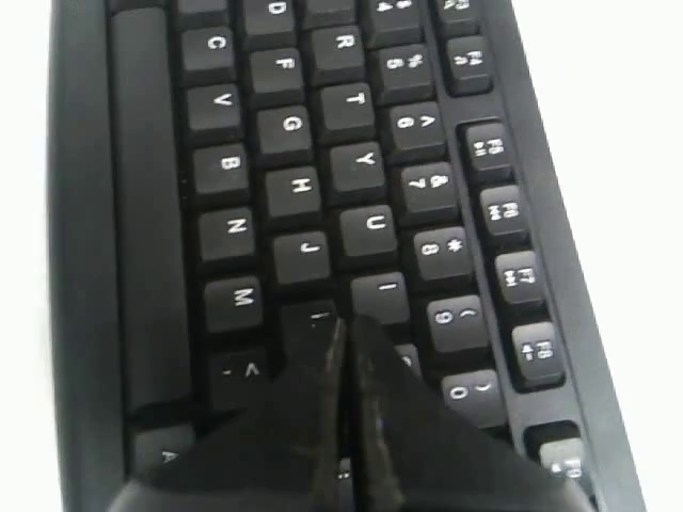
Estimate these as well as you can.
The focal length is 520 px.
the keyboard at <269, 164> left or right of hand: left
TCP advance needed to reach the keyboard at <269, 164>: 47 millimetres
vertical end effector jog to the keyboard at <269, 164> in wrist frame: 40 millimetres up
